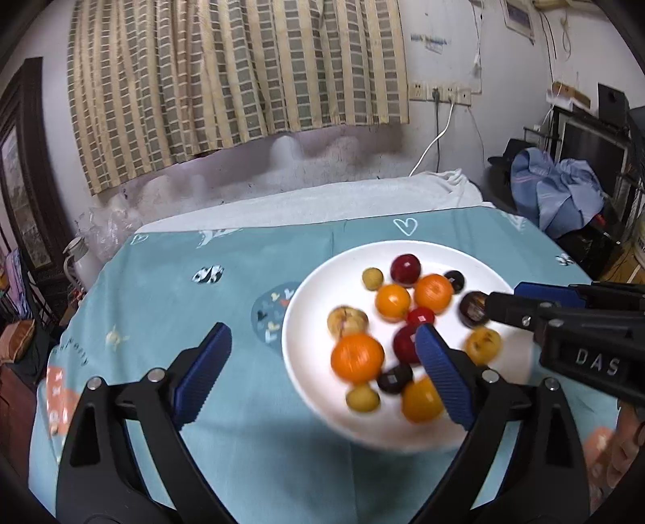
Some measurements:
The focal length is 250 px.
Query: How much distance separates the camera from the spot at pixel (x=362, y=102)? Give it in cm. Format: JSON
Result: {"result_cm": 72}
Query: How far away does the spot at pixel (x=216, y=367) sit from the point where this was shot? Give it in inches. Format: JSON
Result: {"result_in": 3}
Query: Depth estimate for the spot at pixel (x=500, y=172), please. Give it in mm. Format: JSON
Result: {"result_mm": 1023}
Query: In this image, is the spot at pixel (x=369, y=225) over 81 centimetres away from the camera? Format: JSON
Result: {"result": false}
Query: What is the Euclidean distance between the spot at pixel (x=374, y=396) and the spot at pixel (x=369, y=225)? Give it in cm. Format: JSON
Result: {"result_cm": 29}
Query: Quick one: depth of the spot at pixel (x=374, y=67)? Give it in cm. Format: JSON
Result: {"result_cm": 69}
